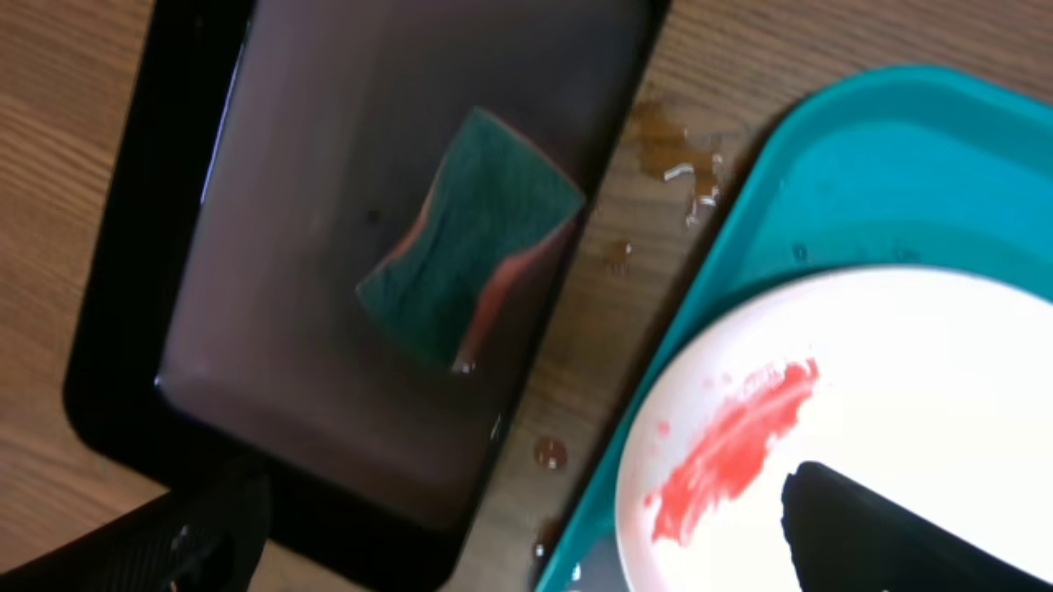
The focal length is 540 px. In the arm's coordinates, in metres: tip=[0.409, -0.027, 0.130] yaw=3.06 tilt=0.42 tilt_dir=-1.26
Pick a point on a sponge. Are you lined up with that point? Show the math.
Sponge: pixel (502, 203)
Going straight down, the gripper lands at: (579, 357)
Error right in the image ≈ -0.027 m
Error up in the image ≈ 0.062 m
Image right, in the arm's axes = (cos(yaw), sin(yaw)) = (cos(3.06), sin(3.06)) = (-0.997, 0.082)
Image up, in the arm's axes = (-sin(yaw), cos(yaw)) = (-0.082, -0.997)
Move = error right × image right + error up × image up = -0.027 × (-0.997, 0.082) + 0.062 × (-0.082, -0.997) = (0.022, -0.064) m
Target = tip + move = (0.409, -0.027) + (0.022, -0.064) = (0.431, -0.091) m
Distance to move = √(0.022² + (-0.064)²) = 0.068 m
Lined up (within 0.02 m)? 0.068 ≥ 0.02, so no
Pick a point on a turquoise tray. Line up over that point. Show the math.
Turquoise tray: pixel (900, 178)
Going straight down, the gripper lands at: (579, 357)
Error right in the image ≈ 0.118 m
Error up in the image ≈ 0.074 m
Image right, in the arm's axes = (cos(yaw), sin(yaw)) = (cos(3.06), sin(3.06)) = (-0.997, 0.082)
Image up, in the arm's axes = (-sin(yaw), cos(yaw)) = (-0.082, -0.997)
Move = error right × image right + error up × image up = 0.118 × (-0.997, 0.082) + 0.074 × (-0.082, -0.997) = (-0.124, -0.064) m
Target = tip + move = (0.409, -0.027) + (-0.124, -0.064) = (0.285, -0.091) m
Distance to move = √((-0.124)² + (-0.064)²) = 0.140 m
Already lined up (within 0.02 m)? 0.140 ≥ 0.02, so no
